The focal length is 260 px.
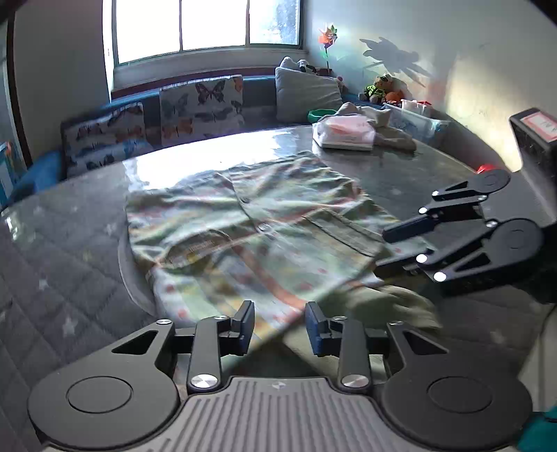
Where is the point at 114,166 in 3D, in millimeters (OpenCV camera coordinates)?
(-385, -182, 493)

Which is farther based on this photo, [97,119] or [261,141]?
[97,119]

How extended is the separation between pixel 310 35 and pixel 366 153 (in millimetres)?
2737

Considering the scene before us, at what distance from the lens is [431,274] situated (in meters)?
0.16

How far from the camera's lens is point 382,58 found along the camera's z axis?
1.64m

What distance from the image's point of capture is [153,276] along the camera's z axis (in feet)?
0.74

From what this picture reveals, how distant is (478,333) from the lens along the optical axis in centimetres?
19.3

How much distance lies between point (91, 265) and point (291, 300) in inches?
9.80

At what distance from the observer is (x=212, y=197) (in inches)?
14.61

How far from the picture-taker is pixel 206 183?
405 millimetres

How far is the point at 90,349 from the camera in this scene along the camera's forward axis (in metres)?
0.18

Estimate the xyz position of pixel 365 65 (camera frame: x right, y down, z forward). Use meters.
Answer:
(0.763, -1.609, 1.835)

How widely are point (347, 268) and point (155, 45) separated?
2.84m

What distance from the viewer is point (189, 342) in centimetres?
9.3

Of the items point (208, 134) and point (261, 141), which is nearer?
point (261, 141)

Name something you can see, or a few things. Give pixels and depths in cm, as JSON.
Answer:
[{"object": "pink-and-white packet", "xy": [344, 134], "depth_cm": 51.7}, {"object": "quilted table cover", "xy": [62, 264], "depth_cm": 25.6}, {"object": "green shirt", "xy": [257, 229], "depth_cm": 30.7}, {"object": "beige cloth", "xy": [393, 136], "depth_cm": 58.9}]

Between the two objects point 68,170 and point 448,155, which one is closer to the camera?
point 448,155

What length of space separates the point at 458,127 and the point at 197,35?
2532 mm
